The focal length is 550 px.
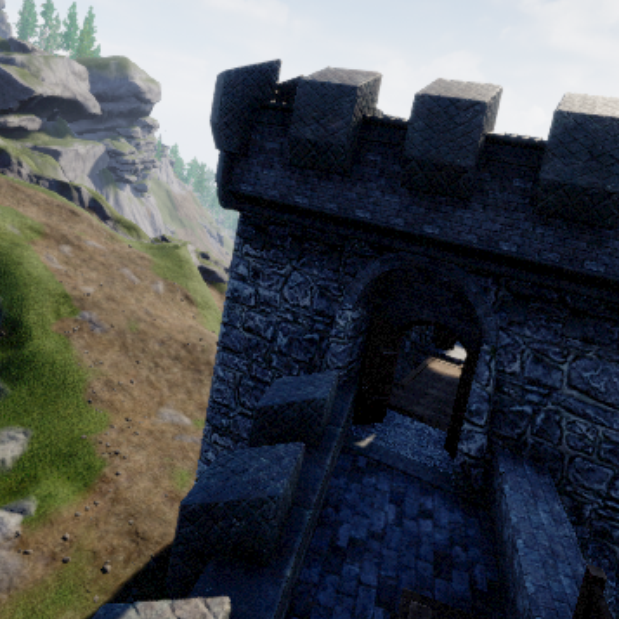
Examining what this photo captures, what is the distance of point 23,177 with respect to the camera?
59.5 m

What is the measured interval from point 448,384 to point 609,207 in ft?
29.6

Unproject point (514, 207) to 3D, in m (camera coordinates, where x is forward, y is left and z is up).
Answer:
(10.06, -3.81, 1.93)

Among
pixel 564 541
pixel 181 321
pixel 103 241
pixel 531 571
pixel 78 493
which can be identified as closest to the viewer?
pixel 531 571

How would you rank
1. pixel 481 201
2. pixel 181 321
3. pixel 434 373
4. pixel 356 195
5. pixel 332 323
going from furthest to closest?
pixel 181 321 → pixel 434 373 → pixel 332 323 → pixel 356 195 → pixel 481 201

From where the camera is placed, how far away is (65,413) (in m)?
30.1

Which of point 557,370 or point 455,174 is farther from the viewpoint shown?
point 557,370

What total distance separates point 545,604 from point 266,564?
3.60m

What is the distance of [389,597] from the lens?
8.76 m

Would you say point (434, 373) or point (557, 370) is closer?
point (557, 370)

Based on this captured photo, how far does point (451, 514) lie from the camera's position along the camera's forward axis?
1094 cm

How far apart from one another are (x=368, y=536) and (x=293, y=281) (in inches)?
219

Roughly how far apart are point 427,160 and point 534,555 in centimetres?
658

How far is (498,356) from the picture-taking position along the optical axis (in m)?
11.2

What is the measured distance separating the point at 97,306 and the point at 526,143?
3434 centimetres

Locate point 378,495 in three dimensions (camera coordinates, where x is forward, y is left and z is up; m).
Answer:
(11.12, -1.33, -3.41)

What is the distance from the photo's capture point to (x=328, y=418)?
431 inches

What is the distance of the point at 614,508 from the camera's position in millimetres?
10743

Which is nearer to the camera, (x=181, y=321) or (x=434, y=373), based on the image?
(x=434, y=373)

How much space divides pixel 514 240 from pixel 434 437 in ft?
18.3

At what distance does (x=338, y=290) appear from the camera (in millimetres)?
12534

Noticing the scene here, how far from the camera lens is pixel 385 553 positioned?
9603 millimetres

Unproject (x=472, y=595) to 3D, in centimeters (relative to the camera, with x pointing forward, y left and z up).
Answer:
(911, -248, -424)
